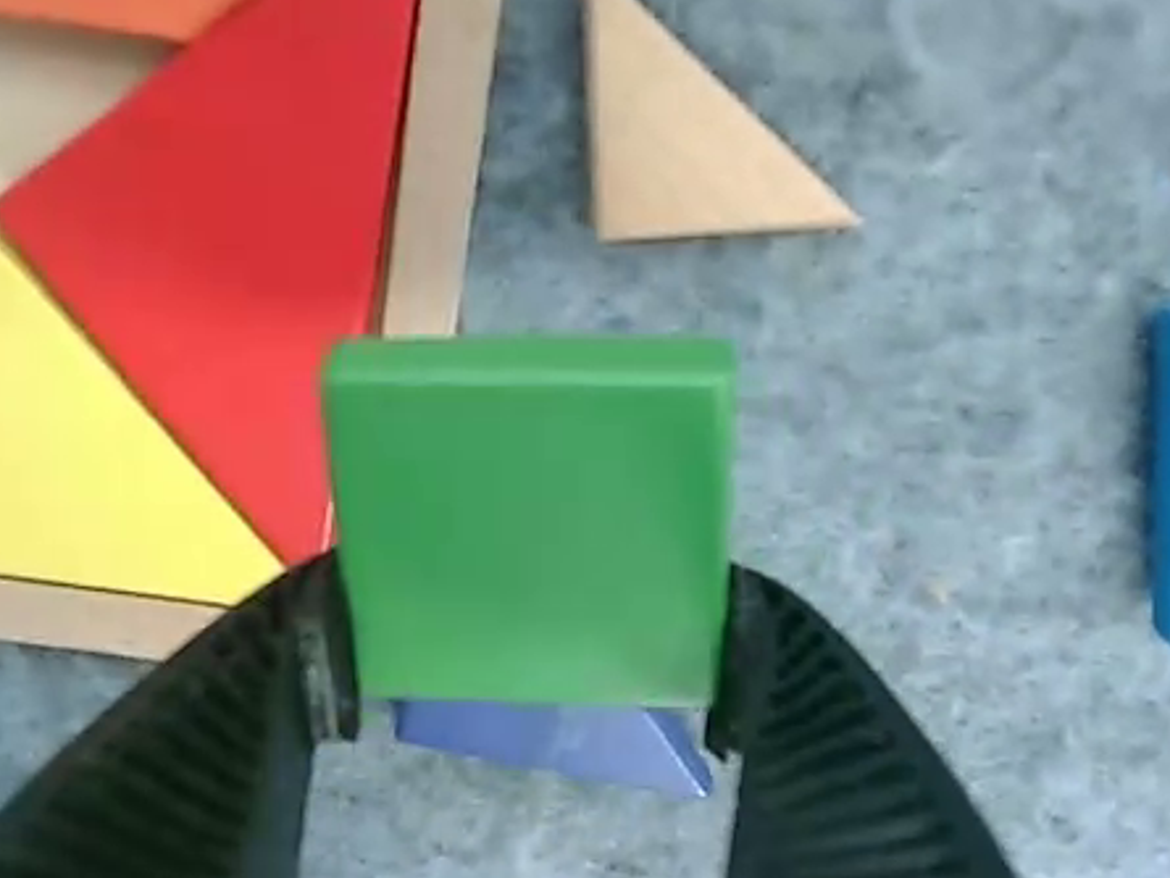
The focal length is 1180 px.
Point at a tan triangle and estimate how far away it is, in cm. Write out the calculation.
Position in the image: (682, 140)
Opposite edges: (593, 222), (724, 86)
Span in the image = sqrt((724 - 593)**2 + (222 - 86)**2) = 189 px
Real span ~ 2.3 cm
Depth = focal length * real span / span in the image = 1180 * 2.3 / 189 = 14.4 cm
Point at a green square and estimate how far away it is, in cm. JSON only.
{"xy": [529, 495], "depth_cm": 10.4}
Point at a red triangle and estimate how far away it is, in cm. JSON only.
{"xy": [251, 248], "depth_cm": 15.0}
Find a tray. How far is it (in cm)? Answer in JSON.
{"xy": [464, 90], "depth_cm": 14.5}
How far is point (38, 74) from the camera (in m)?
0.152
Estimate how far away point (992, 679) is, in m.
0.178
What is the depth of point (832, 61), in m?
0.152
